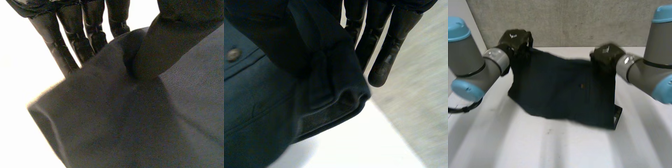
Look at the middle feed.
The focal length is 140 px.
**If I'm looking through this camera, how far away is the point at x=393, y=67? In inches, please.**
It's roughly 23 inches from the lens.

**If I'm looking through this camera, how far away is the point at x=355, y=124? In inches, please.**
It's roughly 17 inches from the lens.

**If I'm looking through this camera, how far away is the point at x=388, y=152? In inches, please.**
It's roughly 17 inches from the lens.

**If I'm looking through this camera, how far away is the point at x=353, y=127? In inches, please.**
It's roughly 16 inches from the lens.

**If I'm looking through this camera, how far away is the point at x=397, y=64? In inches, please.**
It's roughly 22 inches from the lens.

**If I'm looking through this camera, how far away is the point at x=349, y=124? In inches, please.**
It's roughly 16 inches from the lens.

**what depth is the point at x=415, y=76 at
In inches, please.**
Around 21 inches.

